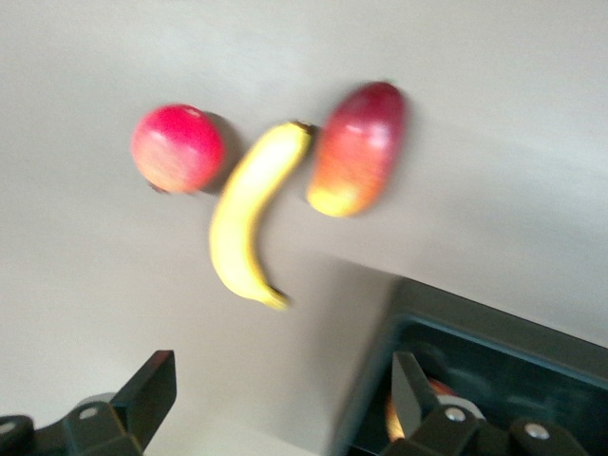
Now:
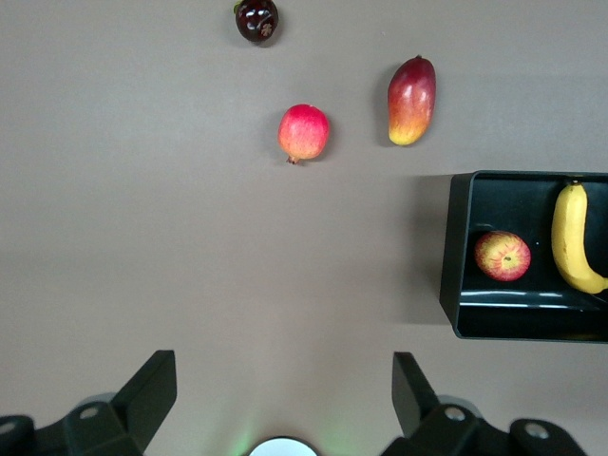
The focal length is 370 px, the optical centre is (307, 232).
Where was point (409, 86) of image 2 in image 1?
[356, 129]
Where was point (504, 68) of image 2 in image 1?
[536, 142]
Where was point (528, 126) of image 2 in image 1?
[542, 245]
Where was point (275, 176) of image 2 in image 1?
[146, 193]
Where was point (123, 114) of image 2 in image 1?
out of view
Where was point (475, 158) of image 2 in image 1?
[442, 264]
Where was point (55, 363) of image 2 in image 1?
out of view
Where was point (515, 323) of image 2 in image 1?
out of view
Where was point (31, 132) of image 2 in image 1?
out of view
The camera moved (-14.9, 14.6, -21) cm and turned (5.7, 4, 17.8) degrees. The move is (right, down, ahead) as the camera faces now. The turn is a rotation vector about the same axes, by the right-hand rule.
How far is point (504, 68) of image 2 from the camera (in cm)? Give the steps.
Match in image 1: (536, 142)
Lens distortion: small
Without the rotation = (536, 142) rotated by (-5.7, -4, -17.8) degrees = (467, 125)
Shift in y = 125 - 68 = 57 px
Pixels from centre = 125 - 232 = -107 px
Depth = (focal length * move down - pixels from centre * move ahead) / shift = (370 * 14.6 - (-107) * (-21)) / 57 = (5402 - 2247) / 57 = 3155 / 57 = 55.4 cm
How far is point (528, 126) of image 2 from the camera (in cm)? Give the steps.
Match in image 1: (542, 245)
Lens distortion: small
Without the rotation = (542, 245) rotated by (-5.7, -4, -17.8) degrees = (506, 214)
Shift in y = 214 - 126 = 88 px
Pixels from centre = 214 - 232 = -18 px
Depth = (focal length * move down - pixels from centre * move ahead) / shift = (370 * 14.6 - (-18) * (-21)) / 88 = (5402 - 378) / 88 = 5024 / 88 = 57.1 cm
